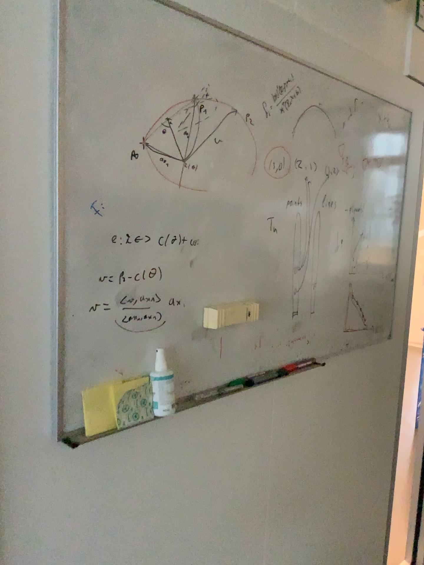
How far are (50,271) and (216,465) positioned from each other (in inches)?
24.4

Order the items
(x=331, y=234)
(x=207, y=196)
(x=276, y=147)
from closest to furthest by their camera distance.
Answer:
(x=207, y=196) → (x=276, y=147) → (x=331, y=234)

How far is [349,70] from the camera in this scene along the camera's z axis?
1.27 meters

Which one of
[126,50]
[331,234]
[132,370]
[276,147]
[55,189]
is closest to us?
[55,189]

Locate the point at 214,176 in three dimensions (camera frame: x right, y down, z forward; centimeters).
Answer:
(1, -20, 95)

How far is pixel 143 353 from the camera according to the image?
88 cm

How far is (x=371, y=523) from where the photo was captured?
1.71 metres

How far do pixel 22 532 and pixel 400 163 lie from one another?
4.54 feet

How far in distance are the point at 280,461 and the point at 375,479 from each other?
63 cm

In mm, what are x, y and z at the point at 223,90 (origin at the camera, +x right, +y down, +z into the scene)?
(24, -371, 939)

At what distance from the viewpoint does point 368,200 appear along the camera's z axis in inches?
55.4

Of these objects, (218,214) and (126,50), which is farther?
(218,214)

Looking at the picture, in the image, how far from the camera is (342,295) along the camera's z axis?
1.36 m

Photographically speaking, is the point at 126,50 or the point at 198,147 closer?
the point at 126,50

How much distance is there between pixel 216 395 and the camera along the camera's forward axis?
1003 millimetres

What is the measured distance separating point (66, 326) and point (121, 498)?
1.26 ft

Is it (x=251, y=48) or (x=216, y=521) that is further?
(x=216, y=521)

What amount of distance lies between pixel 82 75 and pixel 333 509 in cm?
143

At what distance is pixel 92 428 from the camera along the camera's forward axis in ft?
2.62

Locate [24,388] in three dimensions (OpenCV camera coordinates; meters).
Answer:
(-0.30, 0.18, 0.74)

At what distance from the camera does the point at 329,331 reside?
1.33 metres

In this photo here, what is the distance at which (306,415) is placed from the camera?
1326mm

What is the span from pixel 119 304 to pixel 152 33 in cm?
47
